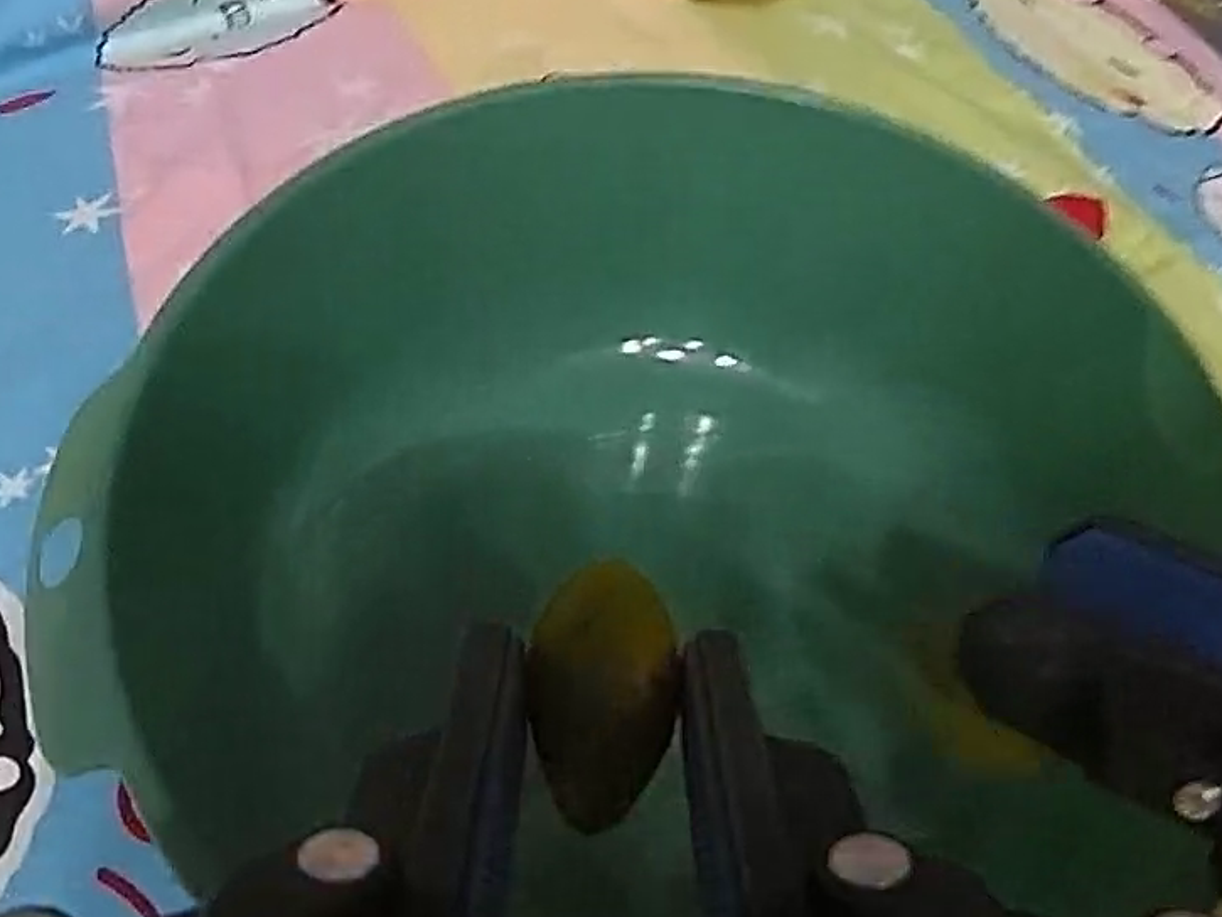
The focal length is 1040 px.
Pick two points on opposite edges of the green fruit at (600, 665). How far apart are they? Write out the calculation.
True size: about 3.2 cm
Endpoints: (596, 562), (608, 828)
Apparent size = sqrt((608 - 596)^2 + (828 - 562)^2) = 266 px
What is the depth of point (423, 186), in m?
0.209
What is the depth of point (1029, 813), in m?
0.186
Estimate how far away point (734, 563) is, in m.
0.240
